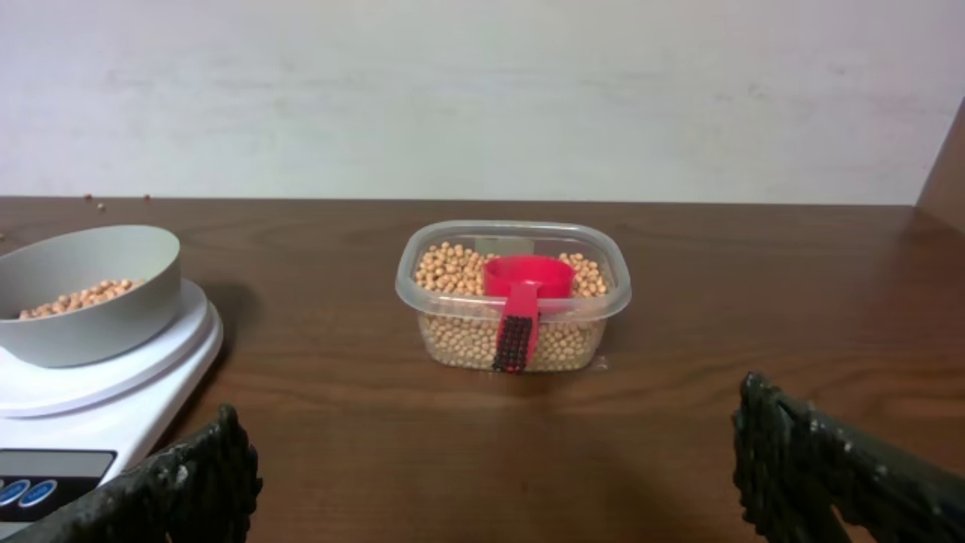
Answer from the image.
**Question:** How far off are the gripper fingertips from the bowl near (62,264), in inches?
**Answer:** Estimated at 15.5 in.

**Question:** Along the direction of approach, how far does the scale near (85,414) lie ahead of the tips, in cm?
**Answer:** Close to 15.2 cm.

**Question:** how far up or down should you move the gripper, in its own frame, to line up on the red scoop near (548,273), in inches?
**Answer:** You'd move 3.2 in down.

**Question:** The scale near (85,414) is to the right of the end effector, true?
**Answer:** No.

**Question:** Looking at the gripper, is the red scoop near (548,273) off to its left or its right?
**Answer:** That's right.

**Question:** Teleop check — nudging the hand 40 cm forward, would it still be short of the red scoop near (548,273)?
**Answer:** No.

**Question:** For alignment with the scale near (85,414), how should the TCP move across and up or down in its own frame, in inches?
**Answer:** You'd move 9.2 in left and 5.0 in down.

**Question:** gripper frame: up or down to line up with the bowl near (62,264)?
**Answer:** Move down.

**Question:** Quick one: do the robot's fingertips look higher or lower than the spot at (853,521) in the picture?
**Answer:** In the picture, the robot's fingertips appear higher than the spot at (853,521).

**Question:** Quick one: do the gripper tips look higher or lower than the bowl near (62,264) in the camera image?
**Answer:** The gripper tips are lower in the camera image.

